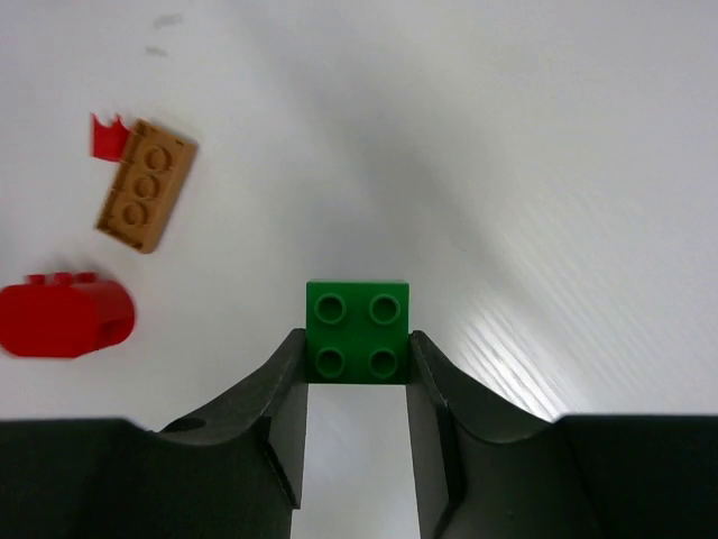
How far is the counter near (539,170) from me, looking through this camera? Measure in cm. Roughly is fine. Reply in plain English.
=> In this image, the depth of the counter near (539,170) is roughly 21 centimetres.
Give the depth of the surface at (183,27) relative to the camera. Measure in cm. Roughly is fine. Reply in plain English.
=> Seen from the camera, the surface at (183,27) lies at a depth of 23 centimetres.
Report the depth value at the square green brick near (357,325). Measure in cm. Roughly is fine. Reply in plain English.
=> The z-distance from the camera to the square green brick near (357,325) is 14 centimetres.
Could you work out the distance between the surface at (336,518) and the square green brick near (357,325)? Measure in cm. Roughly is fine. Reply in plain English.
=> As the crow flies, the surface at (336,518) to the square green brick near (357,325) is 16 centimetres.
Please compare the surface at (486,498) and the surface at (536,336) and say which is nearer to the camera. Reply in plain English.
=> Of the two, the surface at (486,498) and the surface at (536,336), the one nearest the camera is the surface at (486,498).
